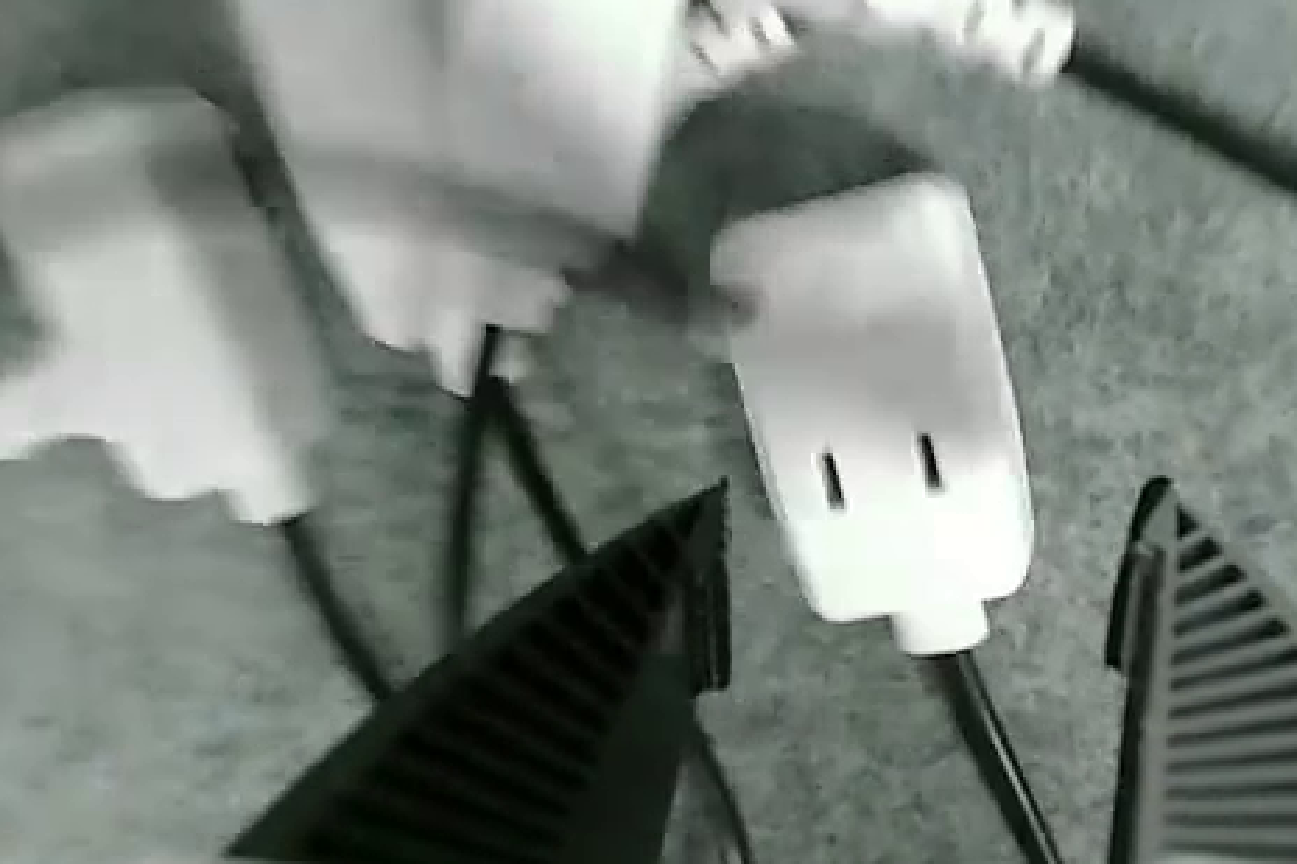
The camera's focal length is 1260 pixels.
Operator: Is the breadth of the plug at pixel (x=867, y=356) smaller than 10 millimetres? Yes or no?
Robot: no
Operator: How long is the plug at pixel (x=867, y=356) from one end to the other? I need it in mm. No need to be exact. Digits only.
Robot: 55
